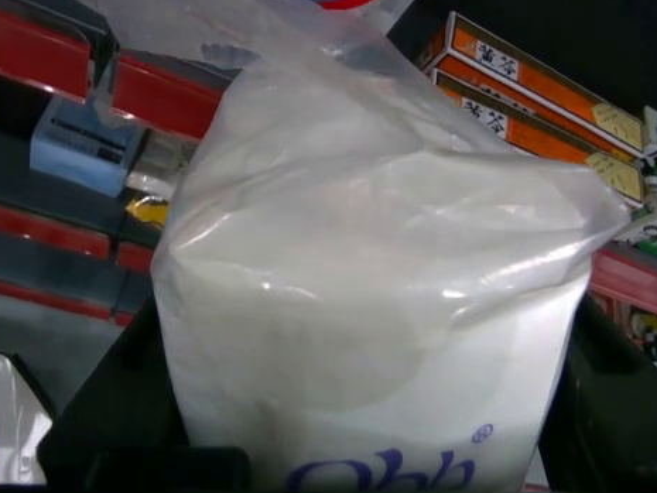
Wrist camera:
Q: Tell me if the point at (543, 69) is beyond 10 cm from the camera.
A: Yes
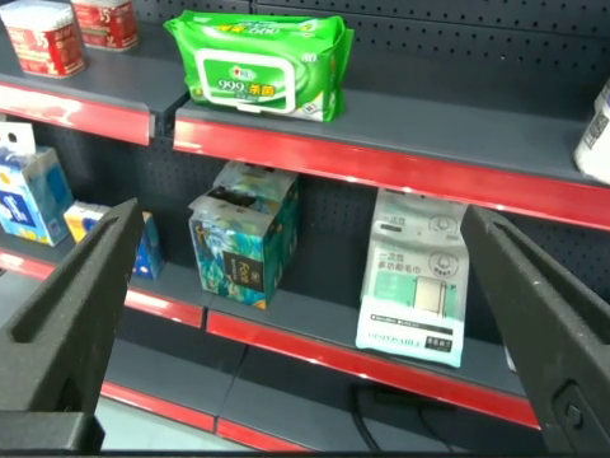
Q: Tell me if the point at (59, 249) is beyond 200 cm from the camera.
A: No
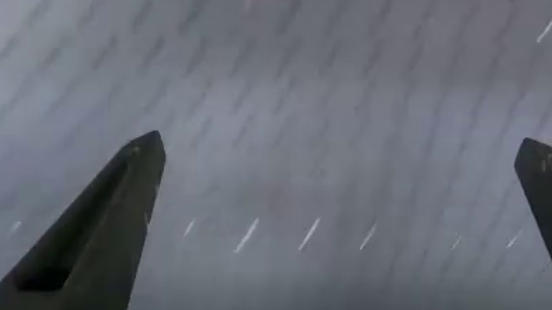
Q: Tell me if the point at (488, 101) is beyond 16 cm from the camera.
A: Yes
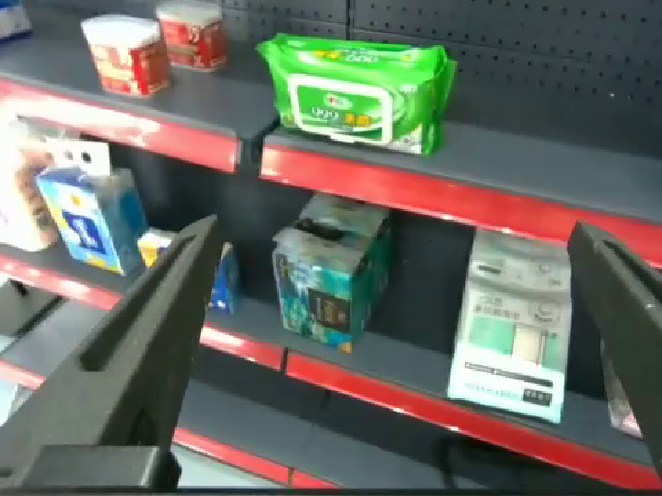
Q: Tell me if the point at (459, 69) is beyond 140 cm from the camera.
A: No
